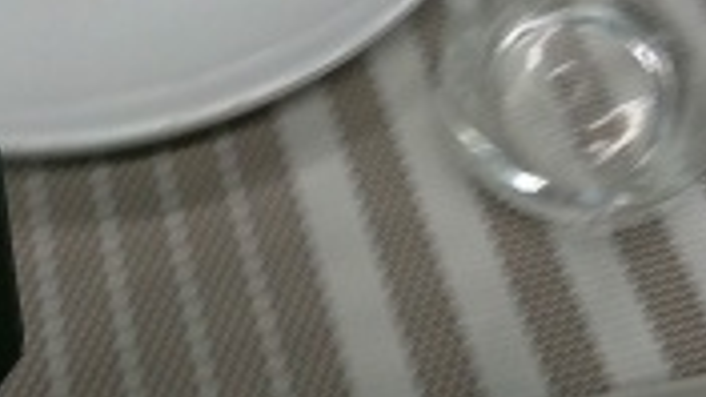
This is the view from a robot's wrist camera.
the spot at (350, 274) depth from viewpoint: 167 mm
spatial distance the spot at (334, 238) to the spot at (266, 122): 30 mm
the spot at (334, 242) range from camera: 170 mm
